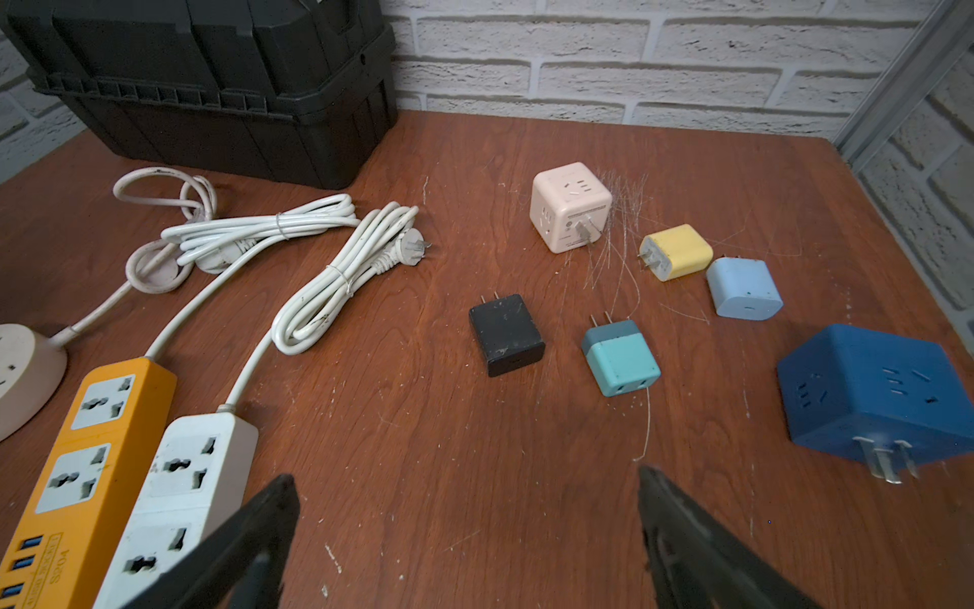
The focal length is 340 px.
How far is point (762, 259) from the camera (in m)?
0.34
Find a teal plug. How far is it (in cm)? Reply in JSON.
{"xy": [621, 357], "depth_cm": 25.6}
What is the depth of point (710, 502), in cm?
22.2
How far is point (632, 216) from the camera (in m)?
0.38
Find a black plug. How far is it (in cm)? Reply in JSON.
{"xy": [507, 335], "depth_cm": 26.5}
